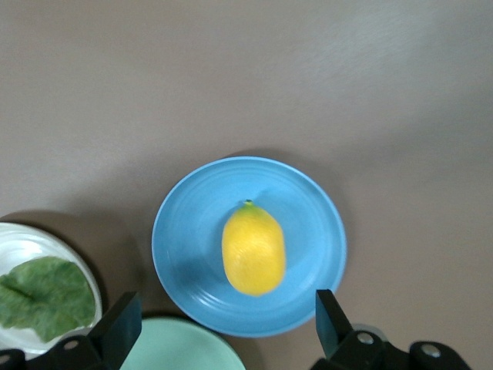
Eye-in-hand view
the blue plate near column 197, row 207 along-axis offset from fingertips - 15 centimetres
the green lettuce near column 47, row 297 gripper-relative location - 21 centimetres to the left, then 8 centimetres down, then 15 centimetres forward
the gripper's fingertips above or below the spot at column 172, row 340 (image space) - above
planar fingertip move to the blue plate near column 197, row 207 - 4 centimetres to the left, then 2 centimetres up
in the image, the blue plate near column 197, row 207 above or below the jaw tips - above
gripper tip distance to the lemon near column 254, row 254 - 10 centimetres
